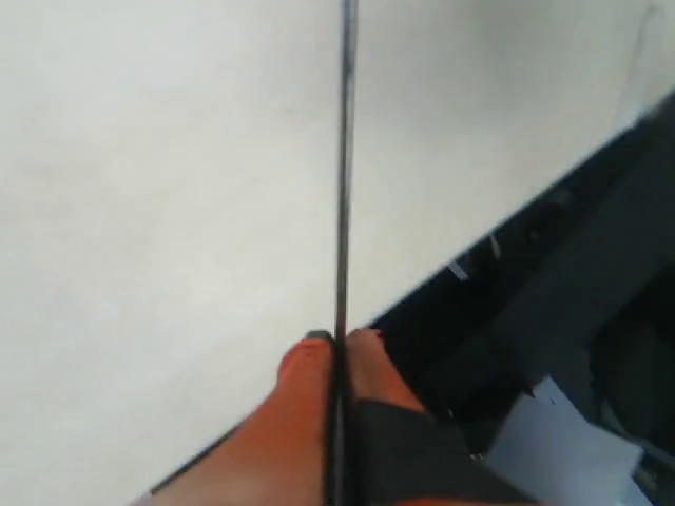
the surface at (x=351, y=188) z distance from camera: 231 millimetres.
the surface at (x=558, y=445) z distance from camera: 309 millimetres.
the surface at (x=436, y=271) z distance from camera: 277 millimetres.
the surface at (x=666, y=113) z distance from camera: 326 millimetres.
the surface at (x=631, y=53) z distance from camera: 302 millimetres.
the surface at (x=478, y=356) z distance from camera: 405 millimetres.
